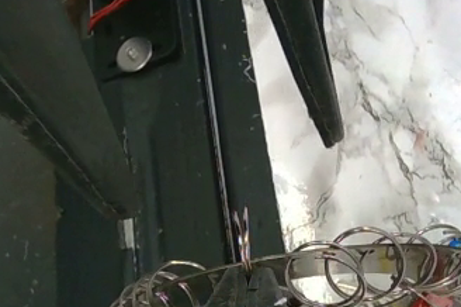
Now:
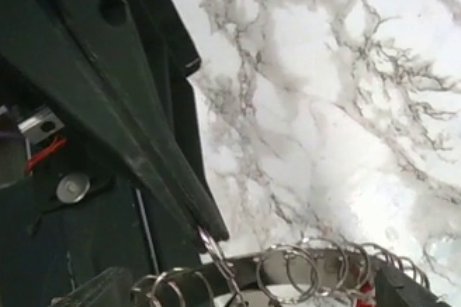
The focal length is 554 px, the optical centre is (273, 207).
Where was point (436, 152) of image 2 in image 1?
out of view
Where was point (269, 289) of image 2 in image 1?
moved
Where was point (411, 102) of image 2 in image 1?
out of view
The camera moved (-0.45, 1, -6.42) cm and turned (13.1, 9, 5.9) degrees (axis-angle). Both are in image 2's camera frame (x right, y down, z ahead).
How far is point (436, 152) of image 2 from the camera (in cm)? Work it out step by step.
Match in image 1: out of view, so can't triangulate
Depth by eye: about 40.4 cm
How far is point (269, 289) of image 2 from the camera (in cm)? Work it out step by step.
Match in image 1: it moved, so can't triangulate
Depth by eye: about 19.9 cm
